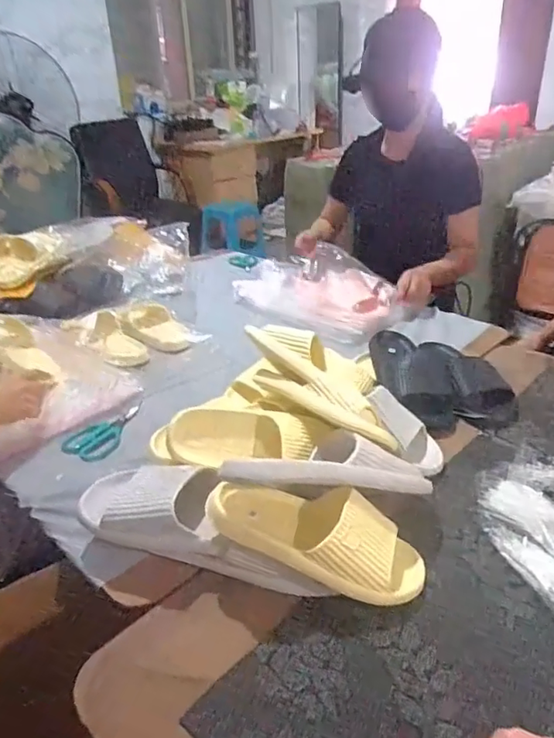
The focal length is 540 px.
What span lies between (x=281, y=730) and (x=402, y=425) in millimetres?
418

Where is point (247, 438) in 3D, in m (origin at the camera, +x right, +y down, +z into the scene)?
(-0.040, 0.092, 0.720)

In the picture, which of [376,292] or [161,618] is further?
[376,292]

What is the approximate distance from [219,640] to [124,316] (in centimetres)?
75.9

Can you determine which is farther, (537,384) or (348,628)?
(537,384)

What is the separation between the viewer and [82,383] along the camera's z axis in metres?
0.955

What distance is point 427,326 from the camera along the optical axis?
120.0cm

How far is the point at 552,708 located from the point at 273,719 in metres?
0.254

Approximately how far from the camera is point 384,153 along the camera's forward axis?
139.1 cm

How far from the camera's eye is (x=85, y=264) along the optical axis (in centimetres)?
143.3

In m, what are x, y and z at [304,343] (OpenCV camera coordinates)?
(0.038, -0.036, 0.753)

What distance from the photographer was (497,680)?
1.693 ft

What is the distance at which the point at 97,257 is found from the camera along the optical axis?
143.8 cm

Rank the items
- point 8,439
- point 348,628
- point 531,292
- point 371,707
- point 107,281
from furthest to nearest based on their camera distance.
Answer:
point 531,292 > point 107,281 > point 8,439 > point 348,628 > point 371,707

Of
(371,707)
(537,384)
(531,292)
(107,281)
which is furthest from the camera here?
(531,292)

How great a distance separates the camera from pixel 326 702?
0.504 meters

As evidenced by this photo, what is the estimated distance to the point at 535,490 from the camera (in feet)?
2.348

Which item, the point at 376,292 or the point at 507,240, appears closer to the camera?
the point at 376,292

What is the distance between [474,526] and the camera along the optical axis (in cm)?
68.2

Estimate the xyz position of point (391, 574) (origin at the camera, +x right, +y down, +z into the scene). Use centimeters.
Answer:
(12.7, 22.6, 59.6)

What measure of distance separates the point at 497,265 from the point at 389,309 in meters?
1.655

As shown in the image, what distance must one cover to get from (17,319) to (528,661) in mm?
958

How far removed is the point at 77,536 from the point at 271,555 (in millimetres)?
243
